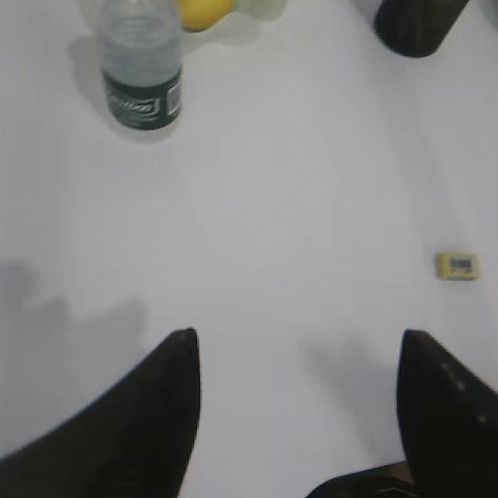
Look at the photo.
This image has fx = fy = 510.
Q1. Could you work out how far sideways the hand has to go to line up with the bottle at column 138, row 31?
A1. left 0.101 meters

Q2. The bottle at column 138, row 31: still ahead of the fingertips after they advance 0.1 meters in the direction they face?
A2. yes

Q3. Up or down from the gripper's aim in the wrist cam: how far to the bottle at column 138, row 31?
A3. up 0.073 meters

